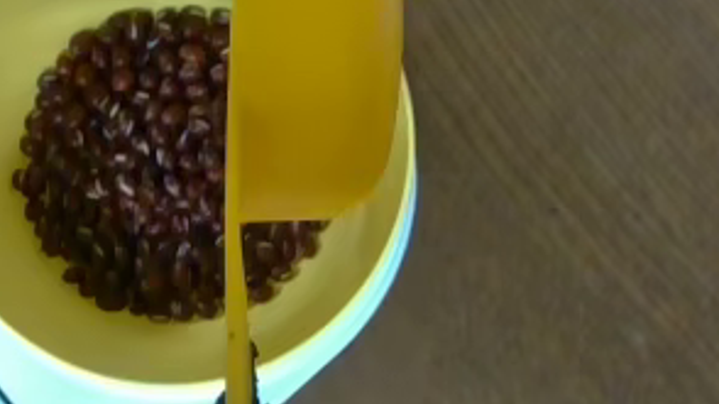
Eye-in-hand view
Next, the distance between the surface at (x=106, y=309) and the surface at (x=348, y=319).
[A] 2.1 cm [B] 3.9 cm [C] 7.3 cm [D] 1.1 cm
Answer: C
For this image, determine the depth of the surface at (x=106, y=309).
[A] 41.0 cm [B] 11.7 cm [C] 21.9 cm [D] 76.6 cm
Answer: C
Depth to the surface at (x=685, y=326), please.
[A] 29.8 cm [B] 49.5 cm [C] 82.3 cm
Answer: A
